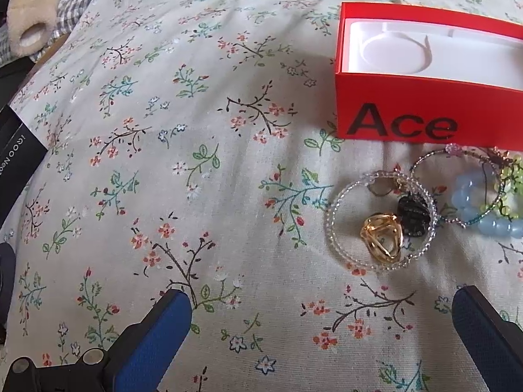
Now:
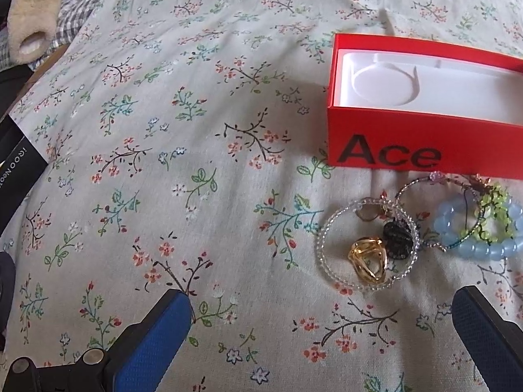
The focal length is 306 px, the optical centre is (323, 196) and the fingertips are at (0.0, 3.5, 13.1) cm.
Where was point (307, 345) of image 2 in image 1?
[317, 330]
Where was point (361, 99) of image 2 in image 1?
[371, 68]
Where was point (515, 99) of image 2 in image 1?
out of view
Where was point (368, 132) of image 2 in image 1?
[379, 100]
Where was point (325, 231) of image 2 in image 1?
[335, 206]
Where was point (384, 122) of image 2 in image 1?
[396, 88]
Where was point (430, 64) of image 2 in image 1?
[442, 33]
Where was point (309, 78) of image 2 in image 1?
[316, 50]
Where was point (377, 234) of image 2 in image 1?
[391, 209]
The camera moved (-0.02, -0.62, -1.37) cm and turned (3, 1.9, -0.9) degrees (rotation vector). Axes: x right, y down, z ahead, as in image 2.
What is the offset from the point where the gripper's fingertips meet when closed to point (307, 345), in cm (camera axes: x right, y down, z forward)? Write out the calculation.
Match in image 1: (317, 330)
Lens distortion: too large to triangulate
Depth by eye ≈ 15.3 cm
Right of the camera ≈ -0.9 cm
Down from the camera ≈ 8.1 cm
Offset = (right, down, depth) − fingertips = (-0.9, 8.1, 15.3) − (0.0, 3.5, 13.1) = (-0.9, 4.6, 2.2) cm
Between the fingers? no
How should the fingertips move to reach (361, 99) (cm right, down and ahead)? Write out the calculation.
Match in image 1: (371, 68)
Lens distortion: too large to triangulate
Depth by eye ≈ 20.8 cm
Right of the camera ≈ 2.7 cm
Down from the camera ≈ -6.9 cm
Offset = (right, down, depth) − fingertips = (2.7, -6.9, 20.8) − (0.0, 3.5, 13.1) = (2.7, -10.4, 7.7) cm
Between the fingers? no
